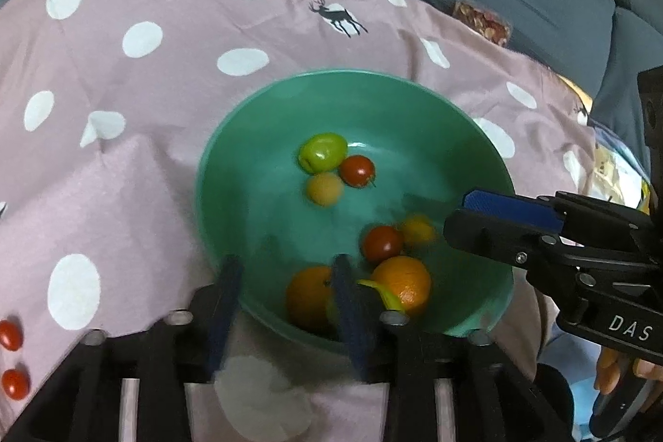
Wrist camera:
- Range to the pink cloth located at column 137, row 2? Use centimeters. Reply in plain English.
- The camera is separated from the pink cloth located at column 137, row 2 by 37.6 cm.
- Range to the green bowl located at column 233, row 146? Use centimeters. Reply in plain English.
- The camera is separated from the green bowl located at column 233, row 146 by 20.4 cm.
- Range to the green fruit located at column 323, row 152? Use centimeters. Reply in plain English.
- The camera is separated from the green fruit located at column 323, row 152 by 24.3 cm.
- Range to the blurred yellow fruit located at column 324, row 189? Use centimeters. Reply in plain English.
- The camera is separated from the blurred yellow fruit located at column 324, row 189 by 23.3 cm.
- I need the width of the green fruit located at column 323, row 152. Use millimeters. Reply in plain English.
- The green fruit located at column 323, row 152 is approximately 45 mm in width.
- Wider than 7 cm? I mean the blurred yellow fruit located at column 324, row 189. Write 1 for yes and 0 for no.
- 0
